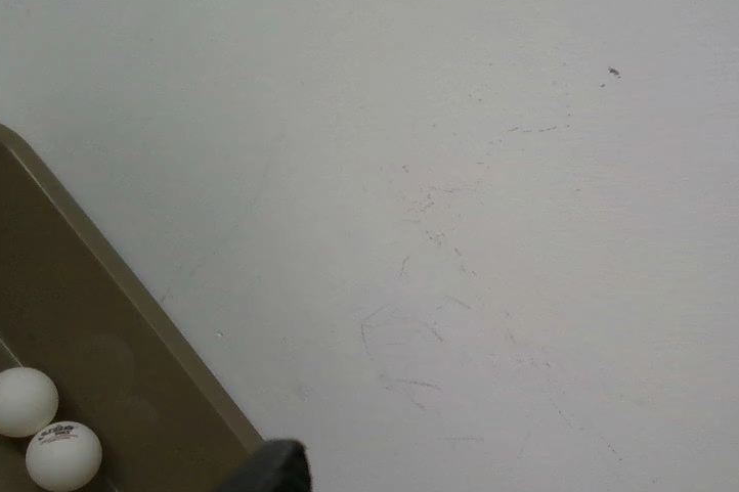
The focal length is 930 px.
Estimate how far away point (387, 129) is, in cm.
47.9
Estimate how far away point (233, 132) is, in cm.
51.4
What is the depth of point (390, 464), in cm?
53.7
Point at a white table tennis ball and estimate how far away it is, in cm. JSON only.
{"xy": [17, 401], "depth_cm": 52.5}
